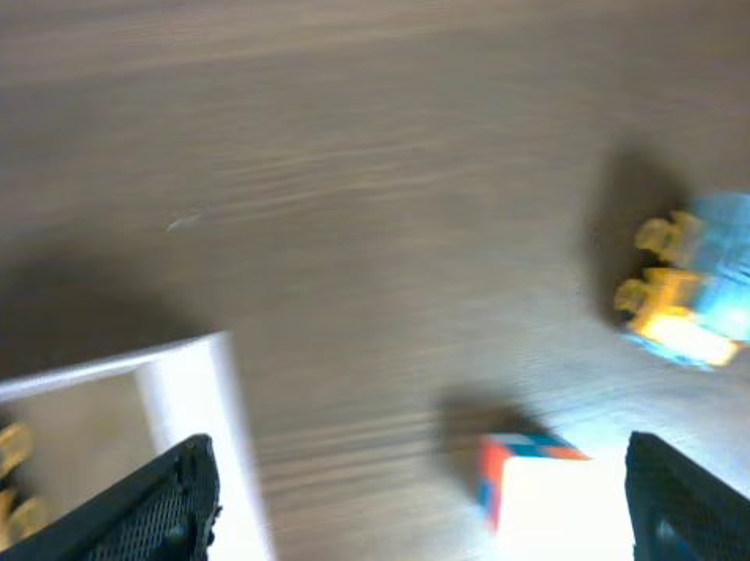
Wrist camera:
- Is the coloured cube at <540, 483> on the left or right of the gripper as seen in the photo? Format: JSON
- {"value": "right"}
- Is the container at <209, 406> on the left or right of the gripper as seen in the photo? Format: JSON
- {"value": "left"}
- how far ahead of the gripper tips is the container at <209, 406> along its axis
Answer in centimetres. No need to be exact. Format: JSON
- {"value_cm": 18}
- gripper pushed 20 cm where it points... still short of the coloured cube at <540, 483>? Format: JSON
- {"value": false}
